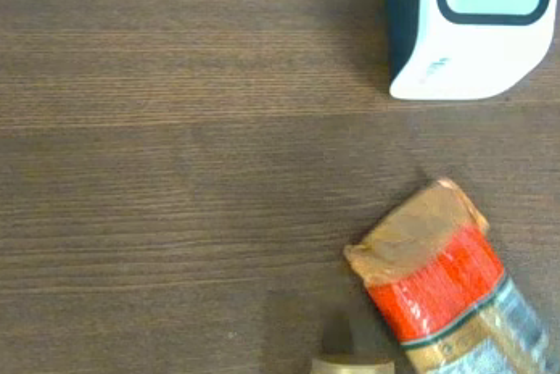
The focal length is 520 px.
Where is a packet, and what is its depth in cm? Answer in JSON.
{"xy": [462, 318], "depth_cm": 32.1}
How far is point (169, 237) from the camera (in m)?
0.333
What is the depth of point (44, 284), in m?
0.319
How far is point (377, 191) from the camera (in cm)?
35.6
